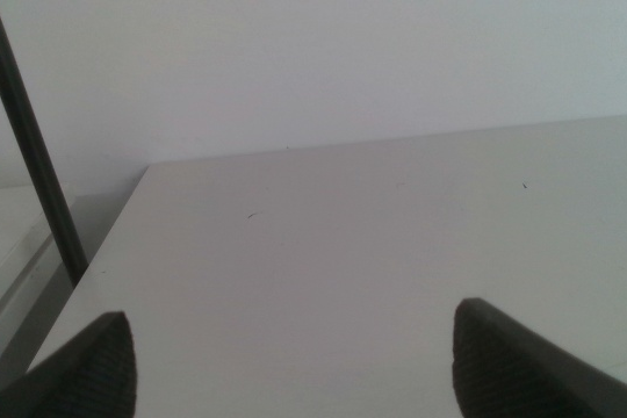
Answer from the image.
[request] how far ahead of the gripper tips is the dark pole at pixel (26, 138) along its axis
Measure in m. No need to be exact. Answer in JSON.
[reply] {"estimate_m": 0.32}
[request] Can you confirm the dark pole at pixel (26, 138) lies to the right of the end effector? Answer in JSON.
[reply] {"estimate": false}
